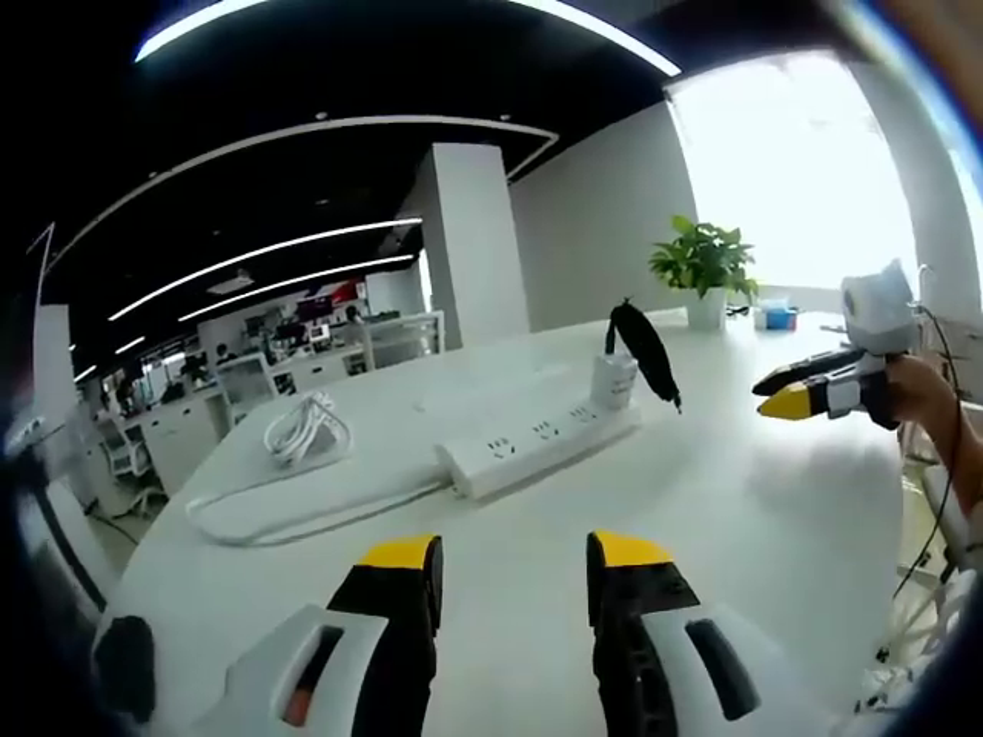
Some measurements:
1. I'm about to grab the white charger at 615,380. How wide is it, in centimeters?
4.1 centimeters, roughly.
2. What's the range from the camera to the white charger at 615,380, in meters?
0.296 meters.
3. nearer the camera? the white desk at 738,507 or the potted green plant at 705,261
The white desk is closer to the camera.
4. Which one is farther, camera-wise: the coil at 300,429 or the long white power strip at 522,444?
The coil is further.
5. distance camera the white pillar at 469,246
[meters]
That's 3.075 meters.
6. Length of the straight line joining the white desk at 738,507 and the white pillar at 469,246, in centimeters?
My estimate is 331.8 centimeters.
